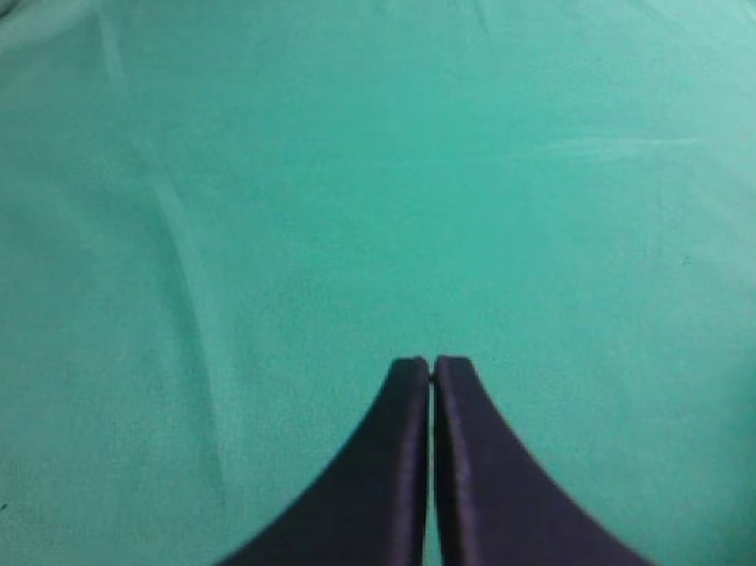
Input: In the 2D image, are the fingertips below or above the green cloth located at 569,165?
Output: below
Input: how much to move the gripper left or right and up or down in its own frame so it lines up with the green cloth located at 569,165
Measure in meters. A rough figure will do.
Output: right by 0.08 meters and down by 0.03 meters
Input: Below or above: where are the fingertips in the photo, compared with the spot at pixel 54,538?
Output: above
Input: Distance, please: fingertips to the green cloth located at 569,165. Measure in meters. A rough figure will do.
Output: 0.27 meters
